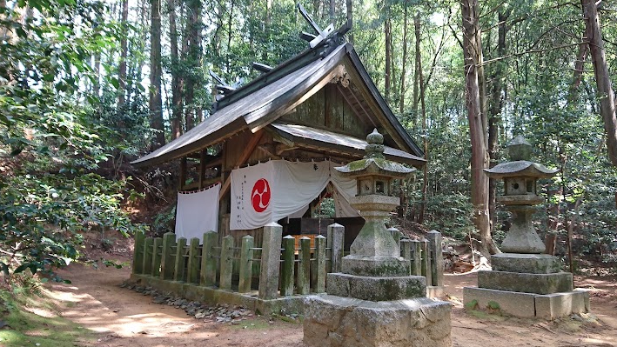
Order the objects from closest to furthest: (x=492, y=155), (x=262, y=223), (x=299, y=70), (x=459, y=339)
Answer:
(x=459, y=339) < (x=262, y=223) < (x=299, y=70) < (x=492, y=155)

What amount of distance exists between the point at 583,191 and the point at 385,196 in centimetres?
615

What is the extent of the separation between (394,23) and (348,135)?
15.9 metres

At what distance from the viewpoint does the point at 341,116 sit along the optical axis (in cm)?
919

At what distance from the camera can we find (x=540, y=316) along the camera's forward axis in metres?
5.21

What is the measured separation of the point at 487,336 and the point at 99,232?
46.8 ft

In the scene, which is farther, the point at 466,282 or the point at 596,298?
the point at 466,282

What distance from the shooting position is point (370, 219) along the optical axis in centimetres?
429

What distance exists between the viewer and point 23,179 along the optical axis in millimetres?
3735

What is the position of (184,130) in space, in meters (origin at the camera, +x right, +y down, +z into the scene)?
(-6.14, -2.13, 19.66)

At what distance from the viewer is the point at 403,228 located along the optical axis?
1726 cm

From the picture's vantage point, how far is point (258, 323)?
534 cm

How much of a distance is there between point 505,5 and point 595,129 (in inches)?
294

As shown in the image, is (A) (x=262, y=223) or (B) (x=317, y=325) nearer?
(B) (x=317, y=325)

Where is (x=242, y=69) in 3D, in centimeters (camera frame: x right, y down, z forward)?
(-302, -479, 1800)

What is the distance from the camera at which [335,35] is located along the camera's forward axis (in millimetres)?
9080

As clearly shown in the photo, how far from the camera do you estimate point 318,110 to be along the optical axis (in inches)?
343

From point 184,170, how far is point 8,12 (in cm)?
756

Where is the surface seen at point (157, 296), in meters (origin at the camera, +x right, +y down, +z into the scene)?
(-3.03, 2.47, 7.98)

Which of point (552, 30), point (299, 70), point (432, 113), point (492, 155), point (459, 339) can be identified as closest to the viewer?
point (459, 339)

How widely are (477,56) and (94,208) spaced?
1201 centimetres

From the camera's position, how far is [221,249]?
6738 mm

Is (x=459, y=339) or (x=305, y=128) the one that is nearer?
(x=459, y=339)
